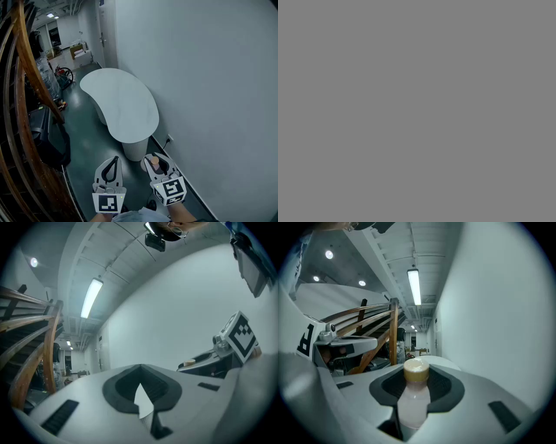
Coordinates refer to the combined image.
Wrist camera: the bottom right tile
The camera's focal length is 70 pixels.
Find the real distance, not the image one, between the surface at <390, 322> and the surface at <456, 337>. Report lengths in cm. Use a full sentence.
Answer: From the surface at <390, 322> to the surface at <456, 337> it is 131.8cm.
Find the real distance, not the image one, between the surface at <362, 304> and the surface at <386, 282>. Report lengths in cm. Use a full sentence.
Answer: From the surface at <362, 304> to the surface at <386, 282> it is 123.0cm.
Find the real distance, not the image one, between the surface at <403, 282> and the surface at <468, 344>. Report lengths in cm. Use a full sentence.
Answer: From the surface at <403, 282> to the surface at <468, 344> it is 162.7cm.
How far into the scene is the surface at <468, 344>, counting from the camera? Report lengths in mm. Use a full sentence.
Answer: Seen from the camera, the surface at <468, 344> lies at a depth of 536mm.
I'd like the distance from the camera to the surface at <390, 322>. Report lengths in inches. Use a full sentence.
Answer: The surface at <390, 322> is at a depth of 55.8in.
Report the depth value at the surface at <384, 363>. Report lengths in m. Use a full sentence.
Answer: The distance between the lens and the surface at <384, 363> is 0.969m.
